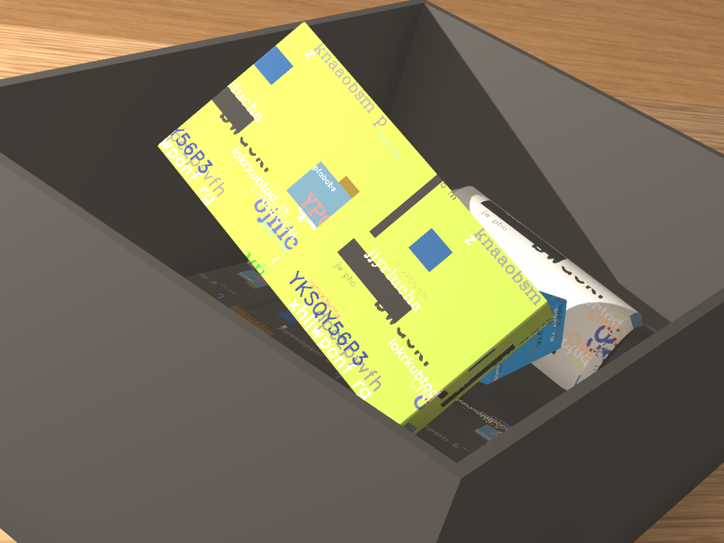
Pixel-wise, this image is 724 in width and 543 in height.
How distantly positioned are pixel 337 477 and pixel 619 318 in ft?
1.027

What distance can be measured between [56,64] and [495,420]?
52.8 cm

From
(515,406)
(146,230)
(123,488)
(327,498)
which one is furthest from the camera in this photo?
(515,406)

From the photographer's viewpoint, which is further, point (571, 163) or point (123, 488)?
point (571, 163)

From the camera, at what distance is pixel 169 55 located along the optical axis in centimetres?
75.0

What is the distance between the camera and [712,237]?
855mm

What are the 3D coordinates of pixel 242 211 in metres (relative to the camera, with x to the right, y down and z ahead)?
(-0.056, -0.028, 0.690)

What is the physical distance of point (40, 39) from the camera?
1144mm

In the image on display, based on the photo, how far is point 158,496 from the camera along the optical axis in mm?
597

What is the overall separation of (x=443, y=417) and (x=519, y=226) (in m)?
0.160

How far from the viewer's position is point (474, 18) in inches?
145.57

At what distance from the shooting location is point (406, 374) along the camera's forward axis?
0.658m

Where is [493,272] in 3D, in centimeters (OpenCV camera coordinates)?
(5.9, 0.0, 66.0)

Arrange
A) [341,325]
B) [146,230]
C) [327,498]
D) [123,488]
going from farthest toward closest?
1. [146,230]
2. [341,325]
3. [123,488]
4. [327,498]

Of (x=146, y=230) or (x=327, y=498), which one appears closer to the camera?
(x=327, y=498)

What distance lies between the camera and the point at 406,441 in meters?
0.513

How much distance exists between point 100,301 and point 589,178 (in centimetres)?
39.5

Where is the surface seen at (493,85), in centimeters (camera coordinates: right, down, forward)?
(8.2, -11.6, 91.6)

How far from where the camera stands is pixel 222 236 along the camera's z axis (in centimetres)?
87.9

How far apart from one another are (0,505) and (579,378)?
32.0 centimetres

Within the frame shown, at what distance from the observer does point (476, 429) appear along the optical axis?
2.388 feet

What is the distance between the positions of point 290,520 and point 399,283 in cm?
14.9
